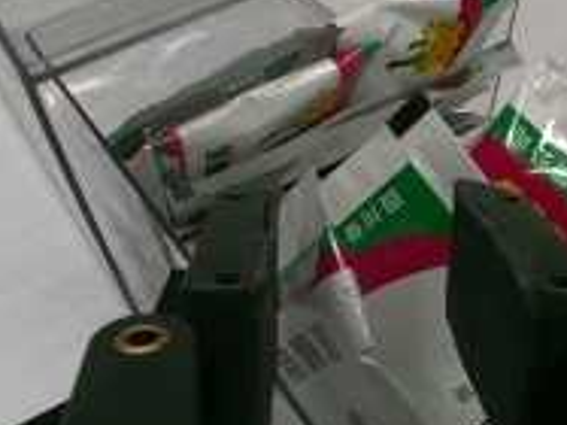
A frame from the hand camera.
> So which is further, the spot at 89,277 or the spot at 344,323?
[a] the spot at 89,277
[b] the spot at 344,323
a
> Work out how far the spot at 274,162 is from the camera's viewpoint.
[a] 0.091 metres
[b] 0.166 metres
b
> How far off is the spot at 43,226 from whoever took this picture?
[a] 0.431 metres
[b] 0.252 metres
b
